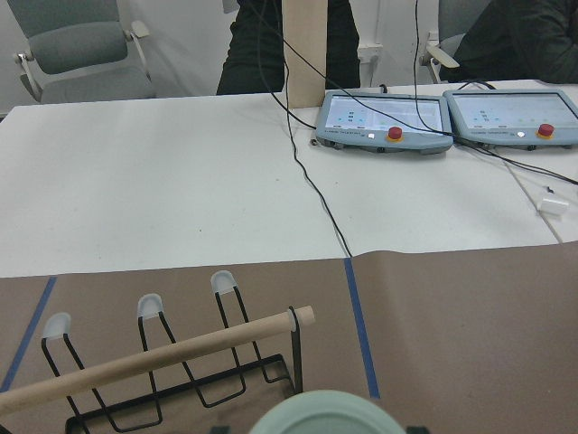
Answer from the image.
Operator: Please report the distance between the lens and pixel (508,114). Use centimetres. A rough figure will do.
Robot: About 99 centimetres.
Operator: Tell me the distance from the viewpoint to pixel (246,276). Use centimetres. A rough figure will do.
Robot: About 56 centimetres.
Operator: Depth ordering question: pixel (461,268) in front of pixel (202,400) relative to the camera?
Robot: Nope.
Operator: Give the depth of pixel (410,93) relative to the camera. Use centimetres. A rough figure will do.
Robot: About 109 centimetres.
